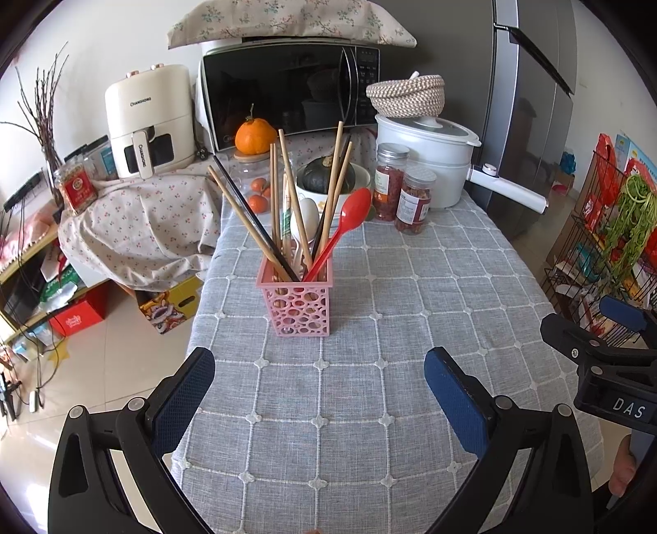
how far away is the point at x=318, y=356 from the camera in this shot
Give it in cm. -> 29.8 centimeters.
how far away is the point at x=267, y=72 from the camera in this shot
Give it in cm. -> 42.1 centimeters.
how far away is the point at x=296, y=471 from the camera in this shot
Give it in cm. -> 19.9 centimeters.
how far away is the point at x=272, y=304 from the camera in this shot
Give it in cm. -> 27.2 centimeters.
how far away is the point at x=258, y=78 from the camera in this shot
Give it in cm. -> 42.3 centimeters.
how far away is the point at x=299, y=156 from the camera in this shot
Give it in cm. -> 64.6 centimeters.
